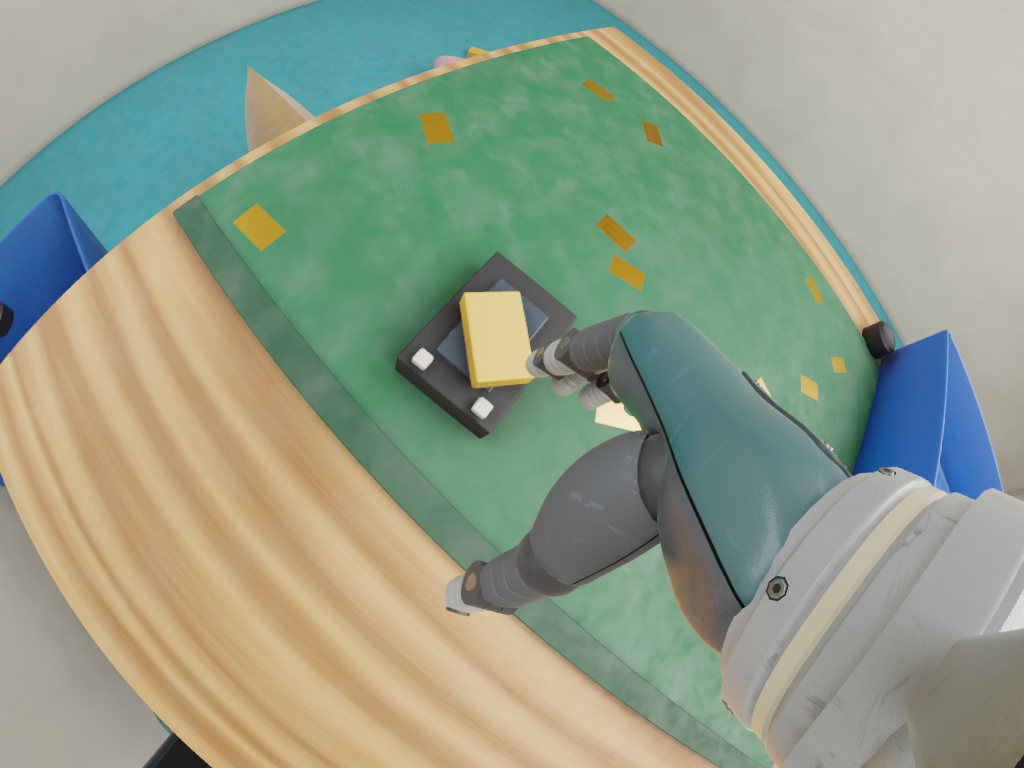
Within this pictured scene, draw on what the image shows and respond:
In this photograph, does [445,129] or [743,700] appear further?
[445,129]

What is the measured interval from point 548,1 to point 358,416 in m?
2.75

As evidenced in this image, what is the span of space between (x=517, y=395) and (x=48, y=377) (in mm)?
437

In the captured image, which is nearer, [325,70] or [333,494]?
[333,494]

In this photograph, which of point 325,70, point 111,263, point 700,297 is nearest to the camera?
point 111,263

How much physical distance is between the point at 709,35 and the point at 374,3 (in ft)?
5.96

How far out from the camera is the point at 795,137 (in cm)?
187.7

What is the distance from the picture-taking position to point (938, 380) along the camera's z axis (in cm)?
43.5

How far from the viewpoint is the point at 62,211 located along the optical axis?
60.7 centimetres

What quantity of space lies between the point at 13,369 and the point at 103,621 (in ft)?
0.83

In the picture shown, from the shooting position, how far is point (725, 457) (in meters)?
0.08

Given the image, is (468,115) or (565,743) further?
(468,115)

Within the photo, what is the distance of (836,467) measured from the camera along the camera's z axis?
0.07 m

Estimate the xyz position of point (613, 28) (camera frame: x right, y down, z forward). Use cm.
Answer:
(19.1, -67.0, 62.7)

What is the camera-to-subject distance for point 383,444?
0.32 meters

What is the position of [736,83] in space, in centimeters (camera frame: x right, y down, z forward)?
(129.6, -173.5, 189.9)

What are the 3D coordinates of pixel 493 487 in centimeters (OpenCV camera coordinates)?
(-1.5, 8.2, 34.3)

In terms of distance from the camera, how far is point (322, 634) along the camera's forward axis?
10.87 inches

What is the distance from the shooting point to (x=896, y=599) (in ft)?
0.12

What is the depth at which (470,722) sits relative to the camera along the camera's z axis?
287 mm

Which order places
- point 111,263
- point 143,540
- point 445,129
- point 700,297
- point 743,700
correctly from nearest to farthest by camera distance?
1. point 743,700
2. point 143,540
3. point 111,263
4. point 445,129
5. point 700,297

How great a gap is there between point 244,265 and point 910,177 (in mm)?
2822

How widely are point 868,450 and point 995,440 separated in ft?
10.39
